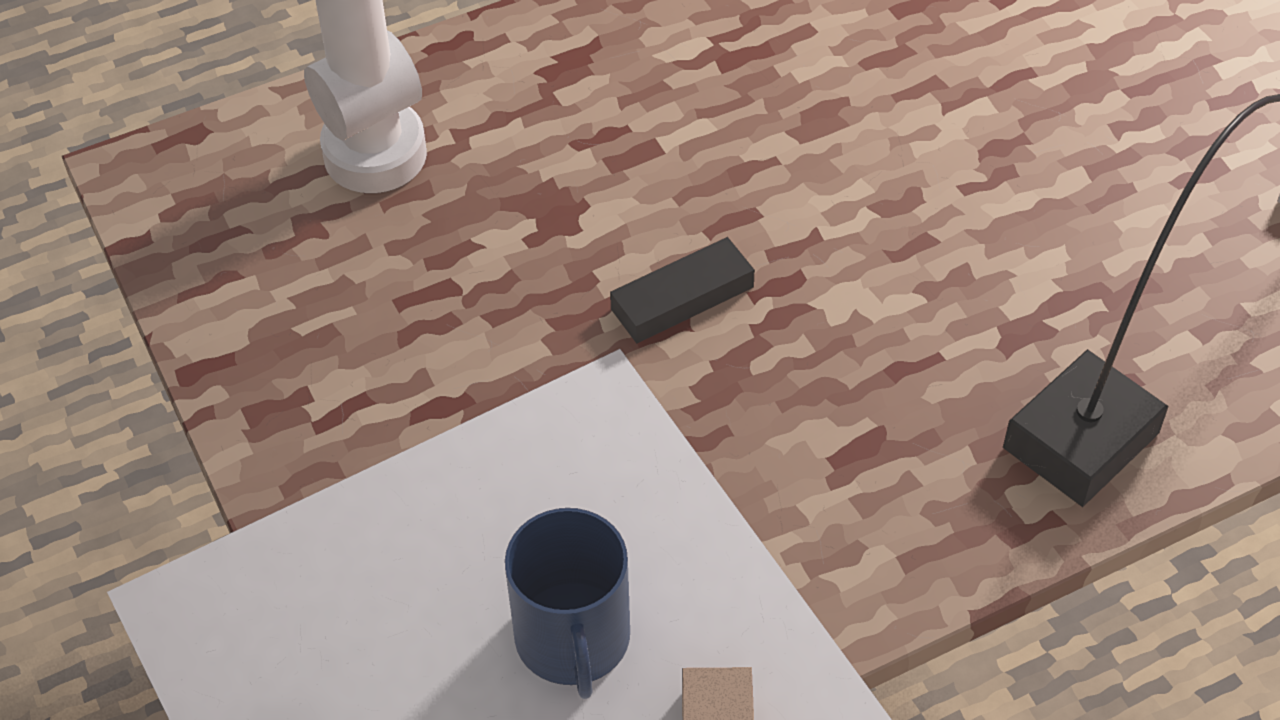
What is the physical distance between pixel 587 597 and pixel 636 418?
7.02 inches

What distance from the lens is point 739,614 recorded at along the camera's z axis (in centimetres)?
154.9

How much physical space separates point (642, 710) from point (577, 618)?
113 millimetres

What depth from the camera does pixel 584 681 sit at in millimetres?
1436

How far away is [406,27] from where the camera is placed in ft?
9.952

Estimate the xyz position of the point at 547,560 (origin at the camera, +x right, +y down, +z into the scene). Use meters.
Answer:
(-0.071, 0.154, 1.527)

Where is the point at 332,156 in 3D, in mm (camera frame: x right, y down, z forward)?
(-279, -185, 1800)

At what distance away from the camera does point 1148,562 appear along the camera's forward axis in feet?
8.032

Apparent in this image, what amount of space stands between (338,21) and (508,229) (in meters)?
0.246

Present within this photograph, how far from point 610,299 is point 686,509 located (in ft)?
0.712

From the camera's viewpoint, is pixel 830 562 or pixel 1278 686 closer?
pixel 830 562

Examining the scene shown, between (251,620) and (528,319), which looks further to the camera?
(528,319)

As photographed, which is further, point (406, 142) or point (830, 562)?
point (406, 142)

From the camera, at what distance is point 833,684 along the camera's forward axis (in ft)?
4.959

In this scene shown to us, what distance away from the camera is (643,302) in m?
1.706

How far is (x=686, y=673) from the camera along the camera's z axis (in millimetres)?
1473

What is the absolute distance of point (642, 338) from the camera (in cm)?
170.9
